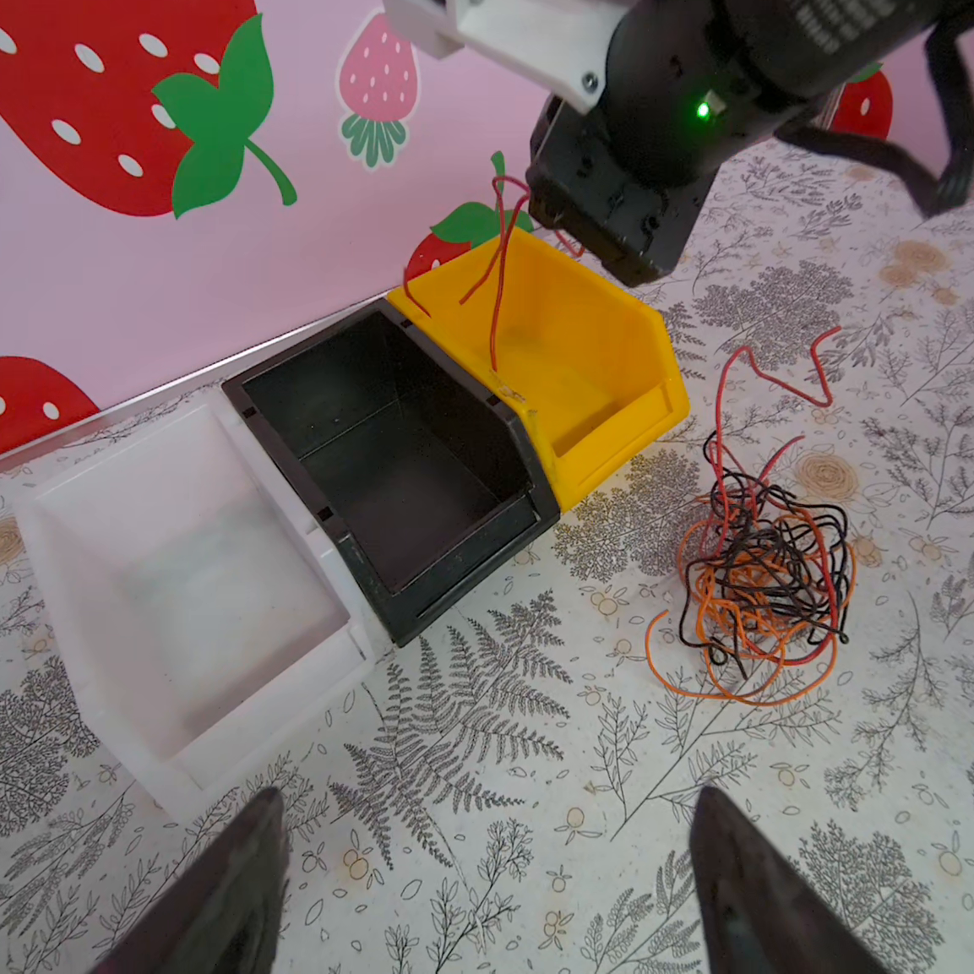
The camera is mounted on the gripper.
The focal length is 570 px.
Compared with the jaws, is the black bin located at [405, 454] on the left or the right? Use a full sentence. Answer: The black bin located at [405, 454] is positioned to the gripper's left.
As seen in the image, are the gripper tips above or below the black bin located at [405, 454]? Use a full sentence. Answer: In the image, the gripper tips are below the black bin located at [405, 454].
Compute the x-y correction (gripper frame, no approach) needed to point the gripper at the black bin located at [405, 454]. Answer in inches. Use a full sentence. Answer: The in-plane displacement from the gripper axis to the black bin located at [405, 454] amounts to 2.3 inches left and 2.9 inches down.
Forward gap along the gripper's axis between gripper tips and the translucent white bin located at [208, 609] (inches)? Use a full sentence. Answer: The axial distance from the jaws to the translucent white bin located at [208, 609] is 8.7 inches.
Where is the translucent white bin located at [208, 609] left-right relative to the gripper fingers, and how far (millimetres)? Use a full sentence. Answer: Lining my fingers up with the translucent white bin located at [208, 609] takes a sideways move of 171 millimetres left.
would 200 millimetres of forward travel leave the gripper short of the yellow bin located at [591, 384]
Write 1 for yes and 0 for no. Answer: 1
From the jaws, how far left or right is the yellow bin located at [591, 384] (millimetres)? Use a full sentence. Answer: The lateral move that lines the hand up with the yellow bin located at [591, 384] is 82 millimetres right.
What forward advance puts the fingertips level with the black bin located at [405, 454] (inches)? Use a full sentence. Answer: The black bin located at [405, 454] lies ahead of the gripper tips, along the gripper axis, by 12.4 inches.
